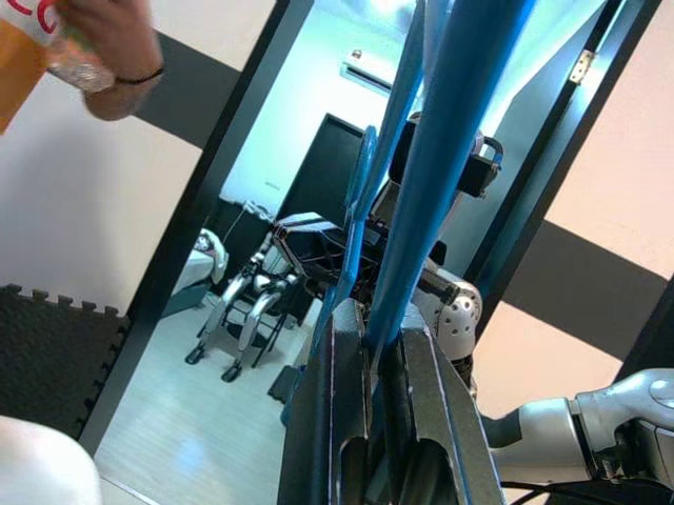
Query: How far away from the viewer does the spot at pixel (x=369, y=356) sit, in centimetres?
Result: 8 centimetres
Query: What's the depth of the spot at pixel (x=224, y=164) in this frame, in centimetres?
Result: 104 centimetres
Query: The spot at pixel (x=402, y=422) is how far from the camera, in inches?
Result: 3 inches
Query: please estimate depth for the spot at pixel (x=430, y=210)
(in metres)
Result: 0.06 metres
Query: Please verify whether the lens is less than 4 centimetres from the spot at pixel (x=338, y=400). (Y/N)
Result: N
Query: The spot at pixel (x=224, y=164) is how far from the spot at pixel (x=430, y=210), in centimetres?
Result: 104 centimetres
